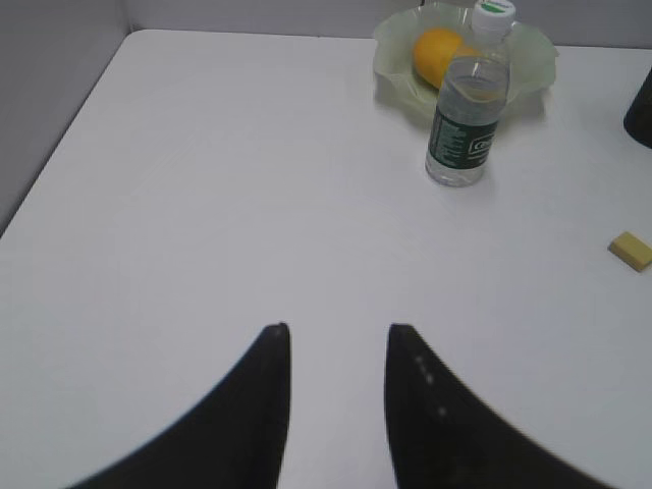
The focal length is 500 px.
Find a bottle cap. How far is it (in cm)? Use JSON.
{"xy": [492, 17], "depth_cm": 38.5}
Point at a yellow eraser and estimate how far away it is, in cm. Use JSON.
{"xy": [626, 247], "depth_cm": 43.9}
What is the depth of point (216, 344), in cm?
38.3
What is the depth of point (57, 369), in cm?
36.9
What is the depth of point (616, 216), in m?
0.478
